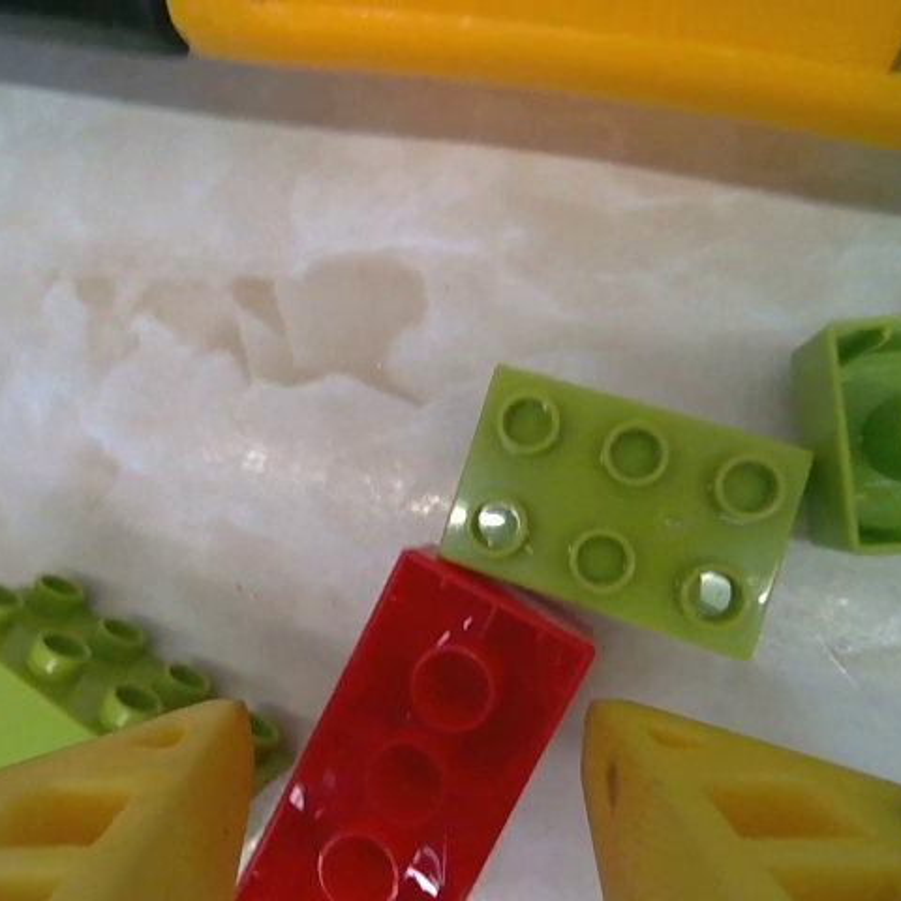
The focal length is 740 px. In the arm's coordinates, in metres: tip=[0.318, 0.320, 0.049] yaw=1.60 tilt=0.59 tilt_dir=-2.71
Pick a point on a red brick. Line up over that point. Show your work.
Red brick: at (442, 686)
Spot straight below the gripper: (446, 705)
Offset right in the picture ≈ -0.001 m
Offset up in the picture ≈ 0.003 m
Picture right, in the arm's axes = (cos(yaw), sin(yaw)) = (cos(1.60), sin(1.60)) = (-0.029, 1.000)
Picture up, in the arm's axes = (-sin(yaw), cos(yaw)) = (-1.000, -0.029)
Move = offset right × picture right + offset up × picture up = -0.001 × (-0.029, 1.000) + 0.003 × (-1.000, -0.029) = (-0.003, -0.001) m
Goal = tip + move = (0.318, 0.320) + (-0.003, -0.001) = (0.315, 0.319) m
Distance to move = √((-0.003)² + (-0.001)²) = 0.003 m
Lined up before the move (within 0.02 m)? 0.003 < 0.02, so yes
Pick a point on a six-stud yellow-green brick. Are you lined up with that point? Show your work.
Six-stud yellow-green brick: at (624, 507)
Spot straight below the gripper: (446, 705)
Offset right in the picture ≈ 0.026 m
Offset up in the picture ≈ 0.029 m
Picture right, in the arm's axes = (cos(yaw), sin(yaw)) = (cos(1.60), sin(1.60)) = (-0.029, 1.000)
Picture up, in the arm's axes = (-sin(yaw), cos(yaw)) = (-1.000, -0.029)
Move = offset right × picture right + offset up × picture up = 0.026 × (-0.029, 1.000) + 0.029 × (-1.000, -0.029) = (-0.030, 0.025) m
Goal = tip + move = (0.318, 0.320) + (-0.030, 0.025) = (0.288, 0.345) m
Distance to move = √((-0.030)² + 0.025²) = 0.039 m
Lined up (within 0.02 m)? 0.039 ≥ 0.02, so no
